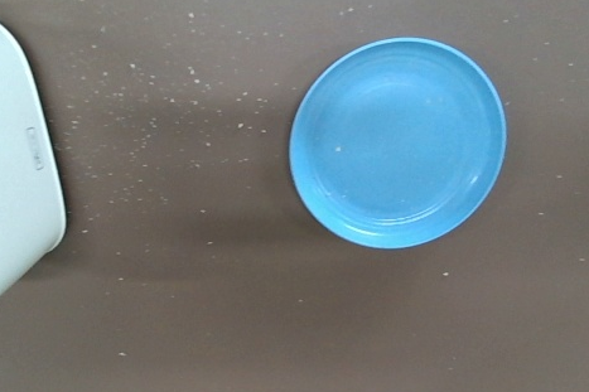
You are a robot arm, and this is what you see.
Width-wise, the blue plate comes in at 199 mm.
